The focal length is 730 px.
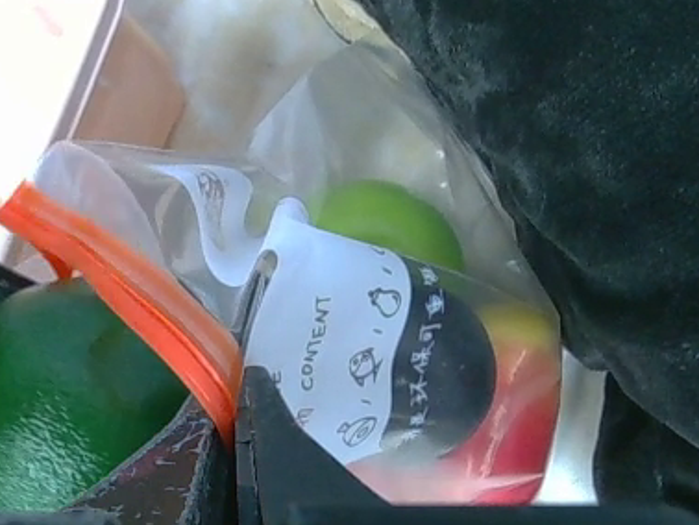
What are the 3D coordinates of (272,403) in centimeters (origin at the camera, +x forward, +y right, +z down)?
(11.6, -1.2, 2.3)

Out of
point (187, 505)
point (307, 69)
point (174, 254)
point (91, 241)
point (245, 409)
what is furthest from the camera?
point (307, 69)

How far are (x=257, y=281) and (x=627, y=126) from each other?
0.112m

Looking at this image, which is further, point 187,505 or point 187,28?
point 187,28

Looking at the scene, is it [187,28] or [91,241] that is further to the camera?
[187,28]

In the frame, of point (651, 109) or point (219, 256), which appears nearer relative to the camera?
point (219, 256)

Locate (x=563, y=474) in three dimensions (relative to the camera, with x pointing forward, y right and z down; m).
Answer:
(0.350, 0.099, 0.099)

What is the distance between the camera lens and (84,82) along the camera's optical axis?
0.802ft

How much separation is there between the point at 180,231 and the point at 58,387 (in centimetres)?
4.8

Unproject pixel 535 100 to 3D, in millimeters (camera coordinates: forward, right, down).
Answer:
(231, 56, -49)

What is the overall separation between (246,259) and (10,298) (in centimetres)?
5.6

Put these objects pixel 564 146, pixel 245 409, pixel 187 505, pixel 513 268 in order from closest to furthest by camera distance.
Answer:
pixel 187 505 < pixel 245 409 < pixel 564 146 < pixel 513 268

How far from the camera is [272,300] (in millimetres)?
165

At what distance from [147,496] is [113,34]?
0.686ft

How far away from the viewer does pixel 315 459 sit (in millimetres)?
93

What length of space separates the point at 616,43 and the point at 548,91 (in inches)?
1.06

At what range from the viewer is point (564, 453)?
35.0 centimetres

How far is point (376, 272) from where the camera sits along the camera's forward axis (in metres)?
0.185

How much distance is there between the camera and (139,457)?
92 millimetres

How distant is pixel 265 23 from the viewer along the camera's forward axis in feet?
1.256

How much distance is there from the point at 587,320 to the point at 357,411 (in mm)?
128

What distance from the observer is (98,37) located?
0.242m

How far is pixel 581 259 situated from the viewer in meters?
0.256
